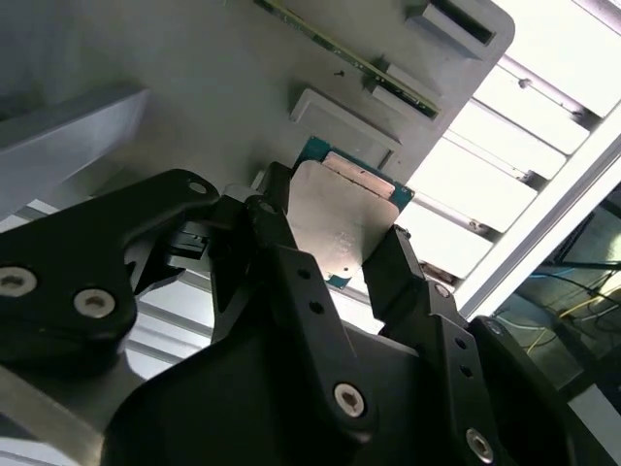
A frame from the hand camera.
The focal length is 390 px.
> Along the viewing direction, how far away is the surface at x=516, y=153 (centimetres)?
Roughly 21.3cm from the viewpoint.
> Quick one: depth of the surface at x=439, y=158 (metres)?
I'd say 0.213m.
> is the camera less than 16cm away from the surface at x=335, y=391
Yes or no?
yes
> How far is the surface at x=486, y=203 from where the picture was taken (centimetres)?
Close to 22.7cm.
